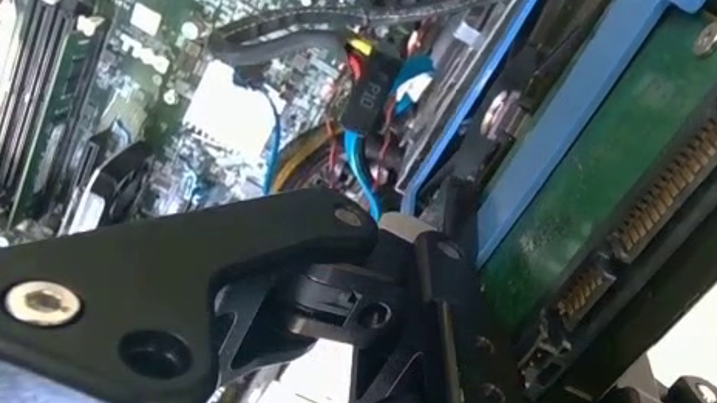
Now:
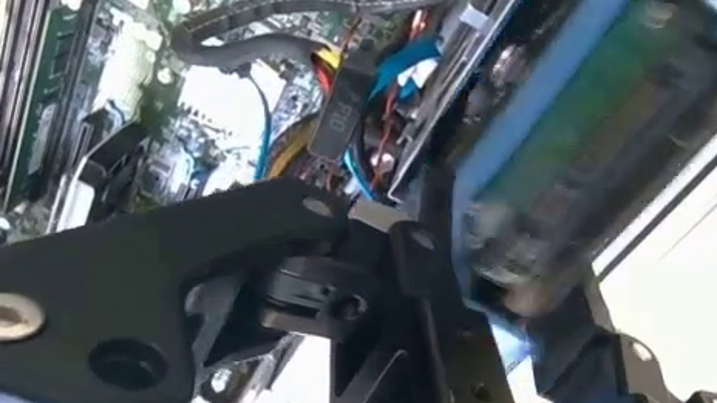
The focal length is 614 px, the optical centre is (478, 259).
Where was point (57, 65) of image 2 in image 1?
[69, 87]
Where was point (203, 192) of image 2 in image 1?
[204, 206]
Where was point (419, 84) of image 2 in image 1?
[414, 98]
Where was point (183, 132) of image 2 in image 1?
[185, 150]
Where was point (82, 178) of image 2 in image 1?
[94, 190]
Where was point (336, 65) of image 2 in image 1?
[367, 52]
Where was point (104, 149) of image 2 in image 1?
[112, 165]
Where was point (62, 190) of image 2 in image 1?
[74, 202]
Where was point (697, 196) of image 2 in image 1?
hidden
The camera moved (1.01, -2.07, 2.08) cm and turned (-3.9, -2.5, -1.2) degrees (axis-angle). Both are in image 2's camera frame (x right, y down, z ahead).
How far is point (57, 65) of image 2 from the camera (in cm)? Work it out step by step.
Same point in image 1: (69, 87)
Lens distortion: small
Corrected for the turn = (69, 87) rotated by (3.9, 2.5, 1.2) degrees = (102, 38)
Parallax in x = 102 - 57 = 45 px
Pixels from centre = 102 - 478 = -376 px
Depth = (focal length * move right - pixels from centre * move ahead) / parallax = (614 * 1.01 - (-376) * 2.08) / 45 = (620.14 - (-782.08)) / 45 = 1402.22 / 45 = 31.2 cm
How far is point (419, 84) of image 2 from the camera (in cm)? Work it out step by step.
Same point in image 1: (414, 98)
Lens distortion: small
Corrected for the turn = (414, 98) rotated by (3.9, 2.5, 1.2) degrees = (444, 52)
Parallax in y = 52 - 84 = -32 px
Pixels from centre = 52 - 259 = -207 px
Depth = (focal length * move down - pixels from centre * move ahead) / parallax = (614 * (-2.07) - (-207) * 2.08) / (-32) = (-1270.98 - (-430.56)) / (-32) = -840.42 / (-32) = 26.3 cm
